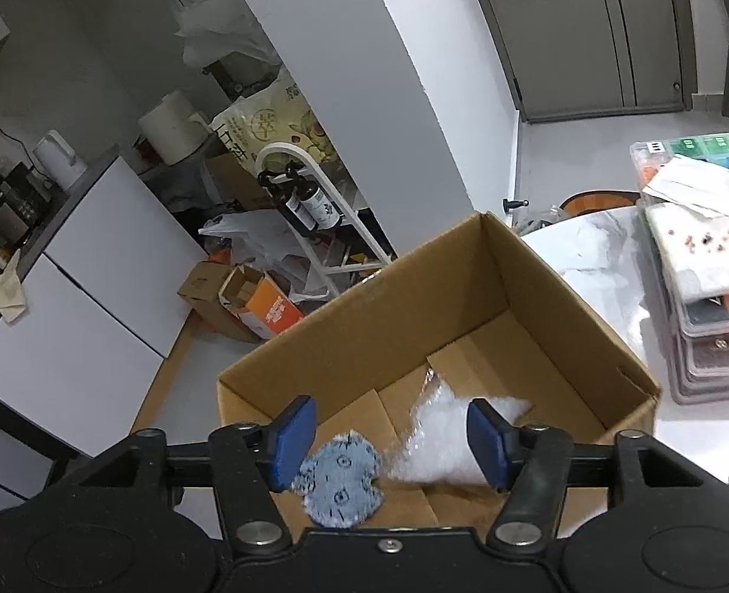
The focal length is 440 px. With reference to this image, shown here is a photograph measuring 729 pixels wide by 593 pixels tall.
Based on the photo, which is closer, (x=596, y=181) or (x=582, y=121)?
(x=596, y=181)

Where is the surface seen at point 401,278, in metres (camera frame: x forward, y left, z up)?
(0.264, -0.022, 0.011)

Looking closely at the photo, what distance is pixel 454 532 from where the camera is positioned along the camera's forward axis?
57 millimetres

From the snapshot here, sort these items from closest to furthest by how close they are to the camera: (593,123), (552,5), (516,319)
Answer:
1. (516,319)
2. (552,5)
3. (593,123)

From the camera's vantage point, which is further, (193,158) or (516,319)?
(193,158)

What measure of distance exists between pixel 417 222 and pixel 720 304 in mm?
890

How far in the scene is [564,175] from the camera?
4.549 feet

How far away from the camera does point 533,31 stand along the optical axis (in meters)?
1.357

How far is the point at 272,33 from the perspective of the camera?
2.404 feet

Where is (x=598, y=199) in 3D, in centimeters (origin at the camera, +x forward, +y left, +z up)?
(123.6, -73.8, 31.0)

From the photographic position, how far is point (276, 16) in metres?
0.700

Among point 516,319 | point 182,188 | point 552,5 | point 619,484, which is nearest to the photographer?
point 619,484

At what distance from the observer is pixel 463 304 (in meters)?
0.295

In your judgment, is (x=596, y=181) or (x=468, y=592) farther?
(x=596, y=181)

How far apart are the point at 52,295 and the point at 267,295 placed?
753 millimetres

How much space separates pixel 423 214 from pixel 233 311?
2.155ft

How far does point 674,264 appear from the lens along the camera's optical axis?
0.681ft

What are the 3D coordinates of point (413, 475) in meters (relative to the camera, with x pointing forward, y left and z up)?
(0.248, -0.028, -0.107)

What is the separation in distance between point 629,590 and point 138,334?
1.707 meters

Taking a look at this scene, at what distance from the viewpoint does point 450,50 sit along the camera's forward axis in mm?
941

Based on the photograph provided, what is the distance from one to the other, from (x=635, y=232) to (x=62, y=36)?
93.70 inches

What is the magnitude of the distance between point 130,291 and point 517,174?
4.775ft

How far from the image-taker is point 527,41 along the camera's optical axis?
1.400 m
